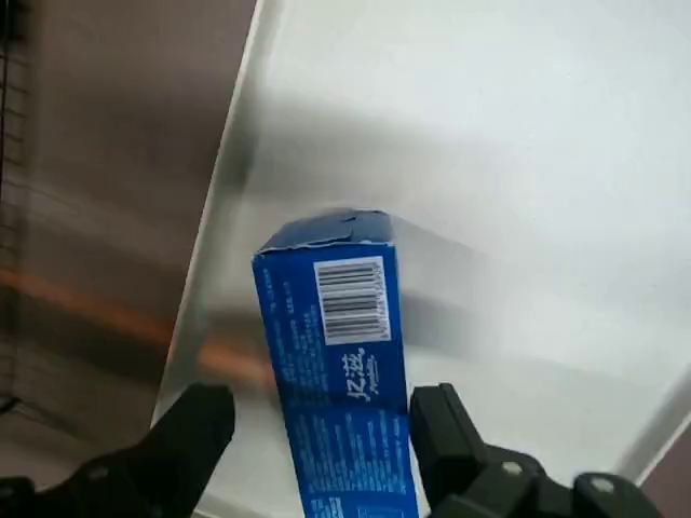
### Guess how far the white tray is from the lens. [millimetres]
191

